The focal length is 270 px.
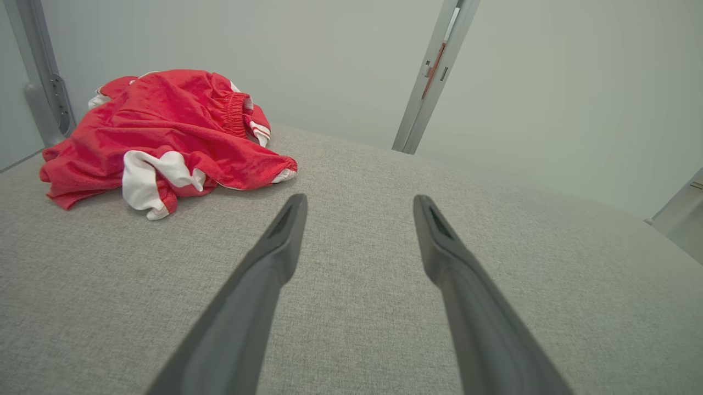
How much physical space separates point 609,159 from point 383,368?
1.050m

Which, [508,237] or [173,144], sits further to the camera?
[508,237]

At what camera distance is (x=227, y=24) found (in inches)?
25.34

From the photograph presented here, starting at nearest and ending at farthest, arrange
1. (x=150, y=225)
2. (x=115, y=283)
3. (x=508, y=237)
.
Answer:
(x=115, y=283) → (x=150, y=225) → (x=508, y=237)

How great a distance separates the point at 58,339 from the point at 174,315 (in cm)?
6.5

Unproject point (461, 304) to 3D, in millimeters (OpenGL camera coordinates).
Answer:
(27, -29, -66)

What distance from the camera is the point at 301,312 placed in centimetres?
20.2

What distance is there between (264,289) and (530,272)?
1.058ft

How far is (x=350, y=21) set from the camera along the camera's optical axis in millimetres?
640

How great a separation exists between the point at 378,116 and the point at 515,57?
14.79 inches

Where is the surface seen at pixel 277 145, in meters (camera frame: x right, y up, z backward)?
(-0.107, 0.062, -0.391)

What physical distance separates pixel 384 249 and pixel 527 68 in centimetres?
70.6

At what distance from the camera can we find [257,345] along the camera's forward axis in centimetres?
6.5

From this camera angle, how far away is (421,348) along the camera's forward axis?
203mm

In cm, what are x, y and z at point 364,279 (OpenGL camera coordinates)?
(1.2, -8.1, -23.6)

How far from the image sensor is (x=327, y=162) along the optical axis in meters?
0.384

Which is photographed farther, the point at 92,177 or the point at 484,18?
the point at 484,18

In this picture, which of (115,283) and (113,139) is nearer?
(115,283)

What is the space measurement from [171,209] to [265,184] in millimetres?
88

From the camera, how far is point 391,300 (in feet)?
0.744

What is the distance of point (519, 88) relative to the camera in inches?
28.24

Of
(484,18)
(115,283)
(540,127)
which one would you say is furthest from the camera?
(540,127)

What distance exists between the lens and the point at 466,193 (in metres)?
0.405
